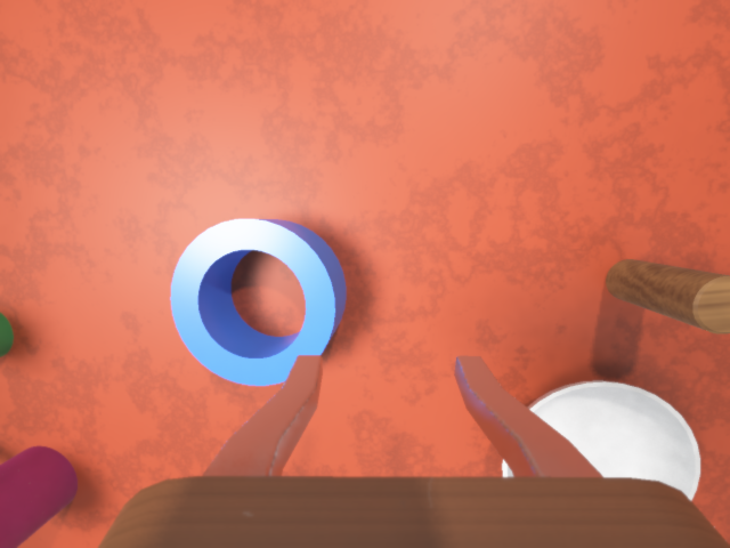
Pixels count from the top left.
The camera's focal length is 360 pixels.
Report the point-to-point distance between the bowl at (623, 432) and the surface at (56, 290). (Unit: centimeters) 47.7
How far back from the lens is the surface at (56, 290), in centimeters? 31.0
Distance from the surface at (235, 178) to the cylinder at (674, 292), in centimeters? 29.5
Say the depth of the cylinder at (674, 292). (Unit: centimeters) 19.6
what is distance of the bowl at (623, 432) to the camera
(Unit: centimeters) 27.4
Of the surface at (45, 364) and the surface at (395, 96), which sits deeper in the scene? surface at (45, 364)
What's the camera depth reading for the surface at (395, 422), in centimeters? 29.6
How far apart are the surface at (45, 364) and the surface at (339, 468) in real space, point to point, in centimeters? 27.9
